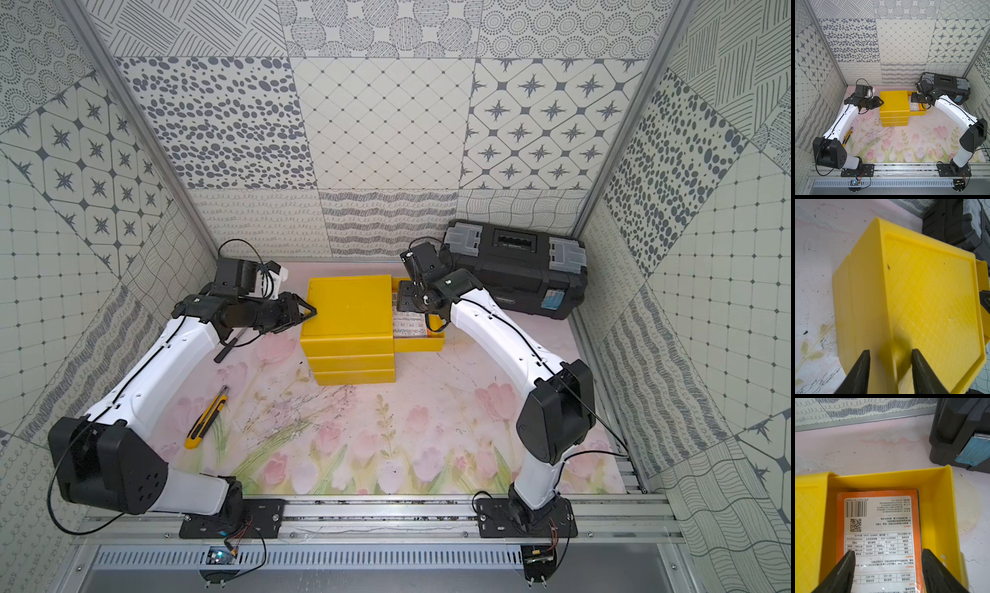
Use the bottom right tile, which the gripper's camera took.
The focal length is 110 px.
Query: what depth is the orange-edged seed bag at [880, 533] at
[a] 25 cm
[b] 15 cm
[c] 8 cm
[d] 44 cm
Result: b
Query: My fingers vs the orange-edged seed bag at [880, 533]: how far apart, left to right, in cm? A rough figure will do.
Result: Left by 1 cm
